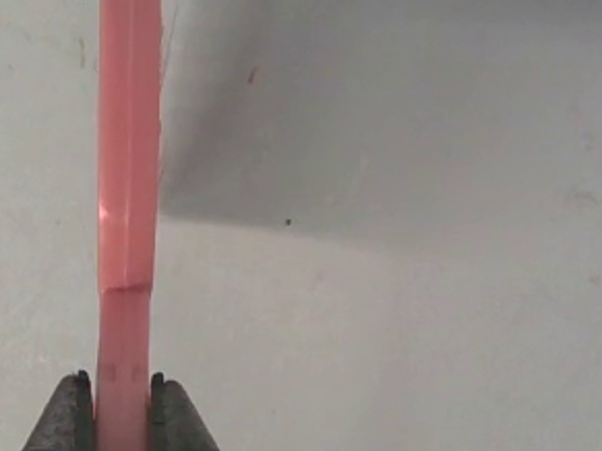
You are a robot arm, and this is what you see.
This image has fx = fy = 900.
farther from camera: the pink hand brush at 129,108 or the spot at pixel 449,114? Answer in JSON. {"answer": "spot at pixel 449,114"}
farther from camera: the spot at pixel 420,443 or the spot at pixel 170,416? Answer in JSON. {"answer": "spot at pixel 420,443"}
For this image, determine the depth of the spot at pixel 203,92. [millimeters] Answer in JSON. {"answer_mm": 276}
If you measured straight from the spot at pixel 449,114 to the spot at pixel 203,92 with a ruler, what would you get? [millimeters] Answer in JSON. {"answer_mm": 73}
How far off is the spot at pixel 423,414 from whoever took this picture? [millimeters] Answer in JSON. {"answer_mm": 268}
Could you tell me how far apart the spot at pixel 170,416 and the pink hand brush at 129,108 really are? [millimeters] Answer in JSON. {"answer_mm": 55}
